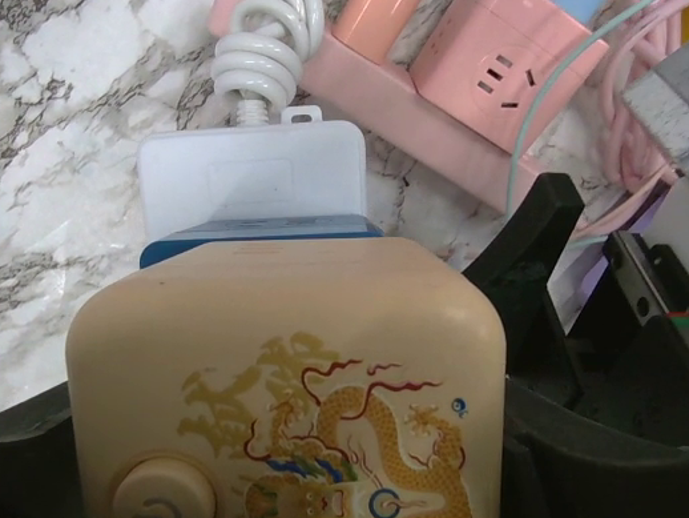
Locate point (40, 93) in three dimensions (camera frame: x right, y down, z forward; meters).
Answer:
(-0.153, -0.083, 0.257)

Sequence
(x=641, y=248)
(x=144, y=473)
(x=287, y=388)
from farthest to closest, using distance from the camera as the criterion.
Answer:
1. (x=641, y=248)
2. (x=287, y=388)
3. (x=144, y=473)

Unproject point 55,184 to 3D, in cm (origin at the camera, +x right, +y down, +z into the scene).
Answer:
(-15.2, -3.9, 26.7)

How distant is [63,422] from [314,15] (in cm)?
16.0

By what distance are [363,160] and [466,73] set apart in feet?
0.310

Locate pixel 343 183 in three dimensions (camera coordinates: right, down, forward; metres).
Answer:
(0.000, -0.025, 0.172)

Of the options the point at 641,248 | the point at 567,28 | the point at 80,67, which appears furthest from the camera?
the point at 80,67

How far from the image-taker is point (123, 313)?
67 millimetres

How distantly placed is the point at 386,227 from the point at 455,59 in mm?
102

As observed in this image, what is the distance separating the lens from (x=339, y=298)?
6.9cm

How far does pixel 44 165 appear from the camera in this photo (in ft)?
0.866

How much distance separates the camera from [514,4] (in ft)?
0.744

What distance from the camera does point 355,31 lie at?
23.5 centimetres

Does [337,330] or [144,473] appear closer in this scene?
[144,473]

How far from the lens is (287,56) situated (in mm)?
174

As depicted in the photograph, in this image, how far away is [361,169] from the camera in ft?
0.567

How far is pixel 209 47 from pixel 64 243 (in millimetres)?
129

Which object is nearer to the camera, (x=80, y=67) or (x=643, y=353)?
(x=643, y=353)

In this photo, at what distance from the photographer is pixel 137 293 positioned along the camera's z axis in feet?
0.229

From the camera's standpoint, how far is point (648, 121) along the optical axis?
0.135 m

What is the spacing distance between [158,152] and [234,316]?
0.397 ft

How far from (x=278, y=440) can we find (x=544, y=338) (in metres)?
0.171

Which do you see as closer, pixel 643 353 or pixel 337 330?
pixel 337 330
